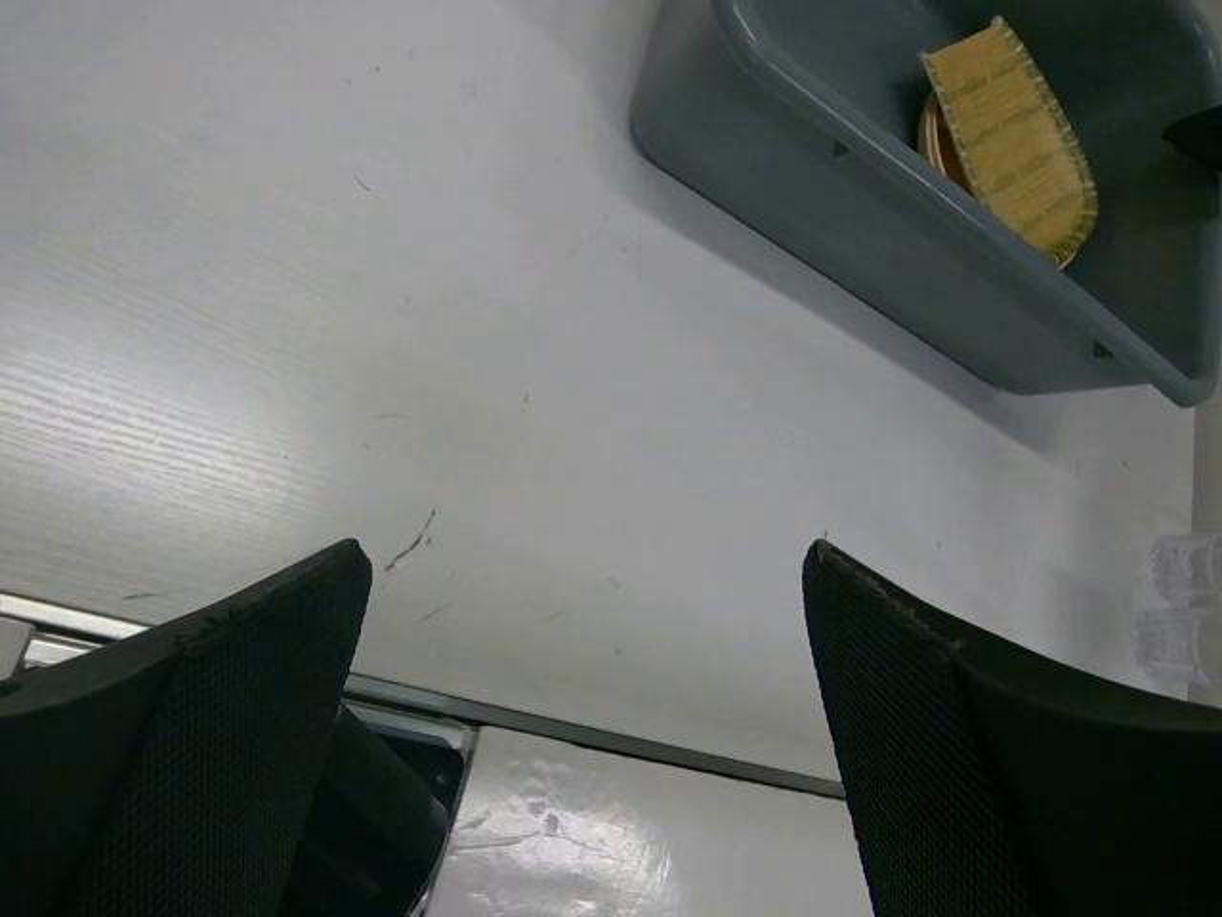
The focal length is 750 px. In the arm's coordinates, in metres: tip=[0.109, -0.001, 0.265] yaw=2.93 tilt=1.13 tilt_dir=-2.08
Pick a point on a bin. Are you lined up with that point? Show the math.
Bin: at (860, 190)
Spot straight below the gripper: (330, 569)
Gap right in the picture ~ 0.268 m
Gap up in the picture ~ 0.227 m
Picture right, in the arm's axes = (cos(yaw), sin(yaw)) = (cos(2.93), sin(2.93)) = (-0.978, 0.210)
Picture up, in the arm's axes = (-sin(yaw), cos(yaw)) = (-0.210, -0.978)
Move = gap right * picture right + gap up * picture up = 0.268 * (-0.978, 0.210) + 0.227 * (-0.210, -0.978) = (-0.310, -0.166) m
Goal = tip + move = (0.109, -0.001) + (-0.310, -0.166) = (-0.201, -0.167) m
Length of the move = sqrt((-0.310)**2 + (-0.166)**2) = 0.352 m
Lined up (within 0.02 m)? 0.352 >= 0.02, so no
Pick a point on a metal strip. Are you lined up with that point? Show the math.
Metal strip: at (632, 746)
Spot straight below the gripper: (330, 569)
Gap right in the picture ~ 0.175 m
Gap up in the picture ~ -0.100 m
Picture right, in the arm's axes = (cos(yaw), sin(yaw)) = (cos(2.93), sin(2.93)) = (-0.978, 0.210)
Picture up, in the arm's axes = (-sin(yaw), cos(yaw)) = (-0.210, -0.978)
Move = gap right * picture right + gap up * picture up = 0.175 * (-0.978, 0.210) + (-0.100) * (-0.210, -0.978) = (-0.150, 0.135) m
Goal = tip + move = (0.109, -0.001) + (-0.150, 0.135) = (-0.041, 0.134) m
Length of the move = sqrt((-0.150)**2 + 0.135**2) = 0.202 m
Lined up (within 0.02 m)? 0.202 >= 0.02, so no
